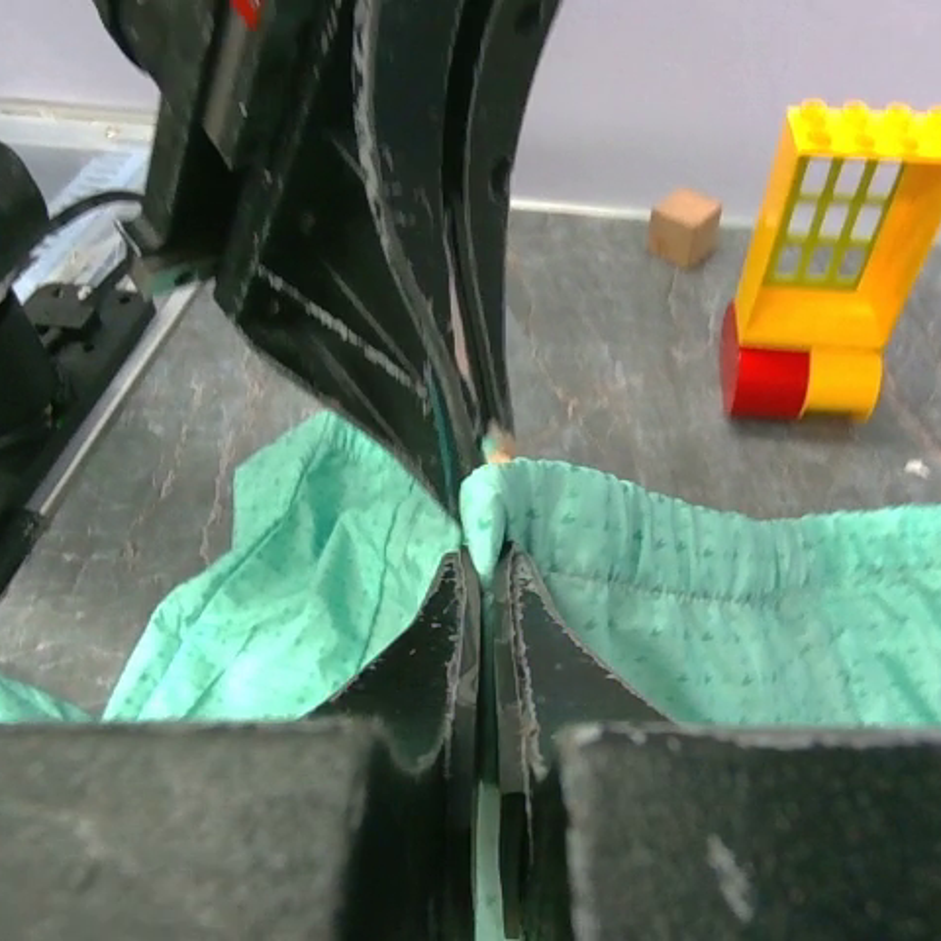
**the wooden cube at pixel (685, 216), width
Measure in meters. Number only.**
0.040

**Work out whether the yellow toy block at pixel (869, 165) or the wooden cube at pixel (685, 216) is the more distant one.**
wooden cube

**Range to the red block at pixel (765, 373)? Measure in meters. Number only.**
0.382

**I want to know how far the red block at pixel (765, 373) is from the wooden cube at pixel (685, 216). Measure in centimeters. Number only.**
13.4

